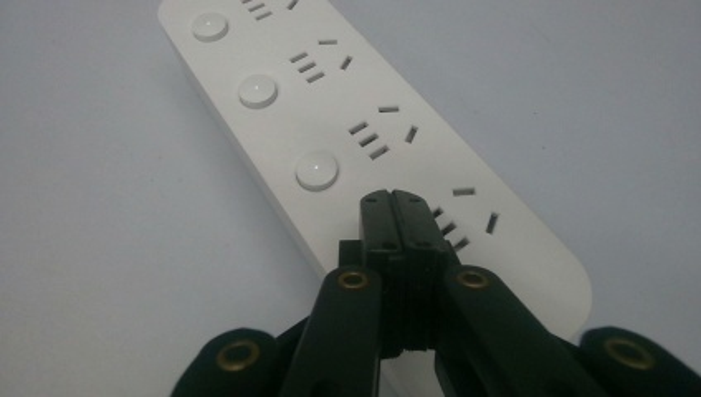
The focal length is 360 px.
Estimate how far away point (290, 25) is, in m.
0.156
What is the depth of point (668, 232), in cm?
15.3
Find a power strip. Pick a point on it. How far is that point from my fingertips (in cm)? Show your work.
Where the fingertips would meet: pixel (378, 219), depth ≈ 11.2 cm
Power strip: pixel (339, 136), depth ≈ 13.3 cm
Ahead = object depth − fingertip depth = 13.3 − 11.2 = 2.1 cm
Right of the fingertips ≈ -1.3 cm
Down from the fingertips ≈ -2.9 cm
Total distance = √(ahead² + right² + down²) = √(2.1² + (-1.3)² + (-2.9)²) = 3.8 cm
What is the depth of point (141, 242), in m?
0.147
